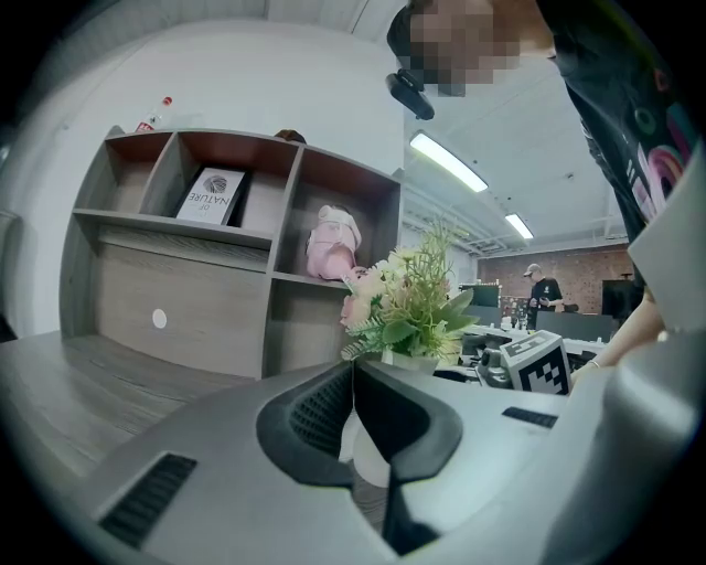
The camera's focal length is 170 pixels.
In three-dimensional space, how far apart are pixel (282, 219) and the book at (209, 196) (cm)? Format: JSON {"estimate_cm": 27.0}
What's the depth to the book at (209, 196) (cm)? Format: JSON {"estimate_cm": 33.8}
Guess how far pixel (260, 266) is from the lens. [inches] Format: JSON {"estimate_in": 16.2}
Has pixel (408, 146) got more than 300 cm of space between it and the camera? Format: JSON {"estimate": false}
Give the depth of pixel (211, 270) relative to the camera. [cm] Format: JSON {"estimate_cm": 36.7}
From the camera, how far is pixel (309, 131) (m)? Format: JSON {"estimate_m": 0.469}
